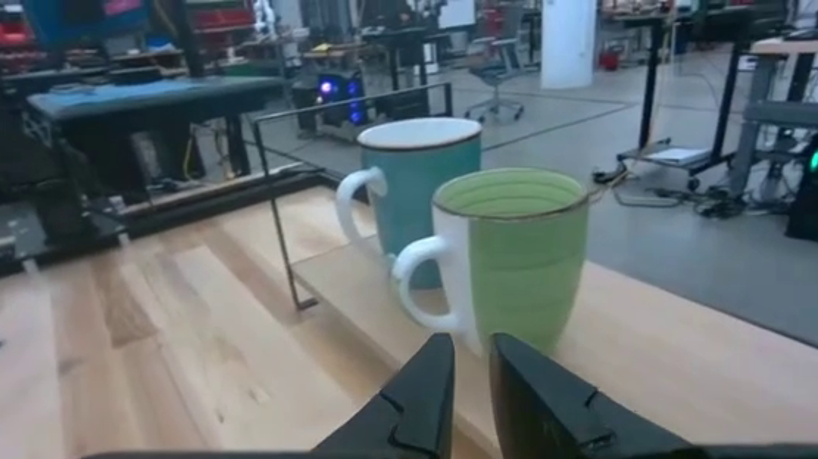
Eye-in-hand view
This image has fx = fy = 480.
If this photo were rotated 180 degrees, which would then sit nearer the bottom edge, the light green mug at (505, 247) or the teal mug at (420, 152)?
a. the teal mug
b. the light green mug
Answer: a
If the items were listed from top to bottom as they appear in the image, would the light green mug at (505, 247) come before the teal mug at (420, 152)?
a. no
b. yes
Answer: a
